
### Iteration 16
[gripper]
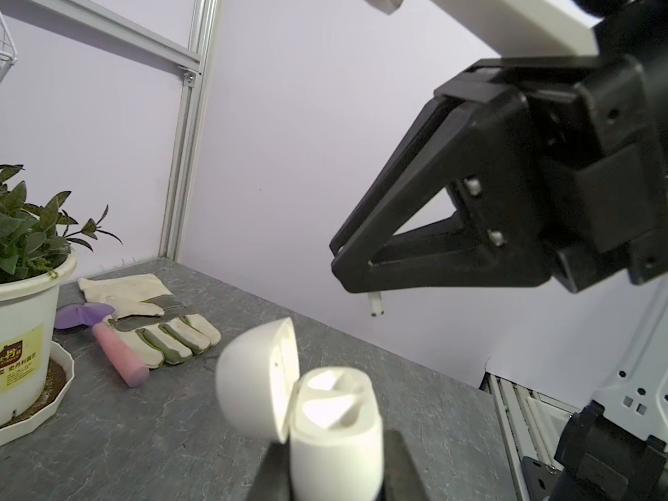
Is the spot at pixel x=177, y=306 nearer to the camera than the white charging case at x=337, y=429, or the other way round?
The white charging case at x=337, y=429 is in front.

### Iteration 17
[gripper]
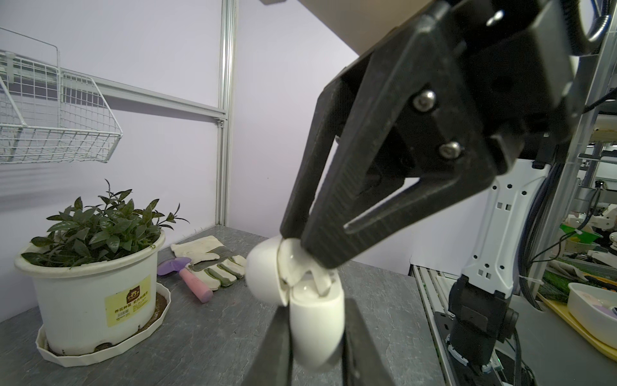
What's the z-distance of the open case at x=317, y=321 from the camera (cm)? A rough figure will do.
7 centimeters, roughly.
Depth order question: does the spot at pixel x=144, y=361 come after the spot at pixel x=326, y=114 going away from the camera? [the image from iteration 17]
Yes
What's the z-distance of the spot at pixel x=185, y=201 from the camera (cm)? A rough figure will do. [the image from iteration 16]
Looks like 83 centimeters.

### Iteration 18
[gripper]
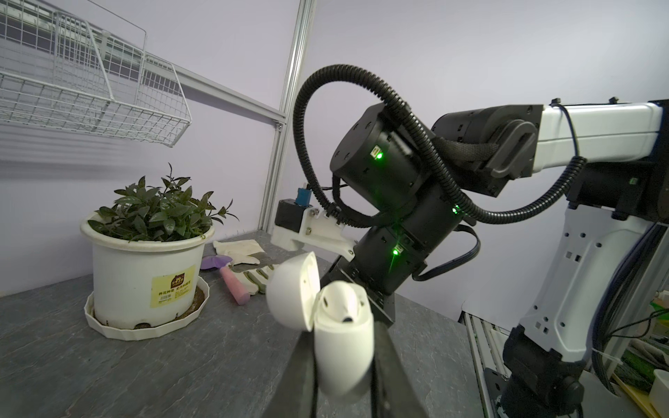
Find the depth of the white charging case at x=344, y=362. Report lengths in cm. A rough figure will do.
I'd estimate 7 centimeters.
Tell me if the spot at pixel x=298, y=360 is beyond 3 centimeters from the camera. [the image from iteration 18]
Yes
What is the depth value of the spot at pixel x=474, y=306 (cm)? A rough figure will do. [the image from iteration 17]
About 34 centimeters.

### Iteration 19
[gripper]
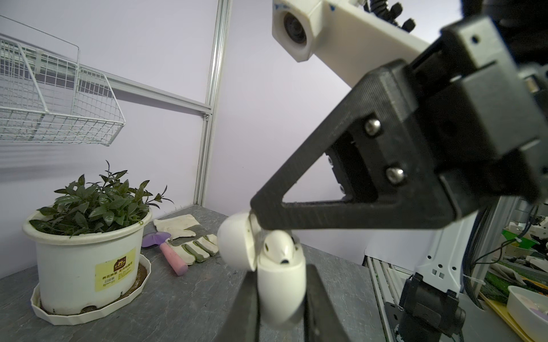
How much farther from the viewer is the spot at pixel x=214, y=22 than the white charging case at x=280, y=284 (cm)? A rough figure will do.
The spot at pixel x=214, y=22 sits 70 centimeters further back.
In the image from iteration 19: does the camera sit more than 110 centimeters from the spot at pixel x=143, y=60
No
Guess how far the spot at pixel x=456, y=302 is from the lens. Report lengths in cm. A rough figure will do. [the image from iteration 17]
35 centimeters, roughly.
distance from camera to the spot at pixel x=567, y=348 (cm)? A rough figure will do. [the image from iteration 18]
That's 30 centimeters.
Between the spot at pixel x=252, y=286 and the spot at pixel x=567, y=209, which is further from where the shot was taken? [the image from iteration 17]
The spot at pixel x=567, y=209.
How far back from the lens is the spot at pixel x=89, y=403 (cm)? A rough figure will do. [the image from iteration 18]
It's roughly 26 centimeters from the lens.
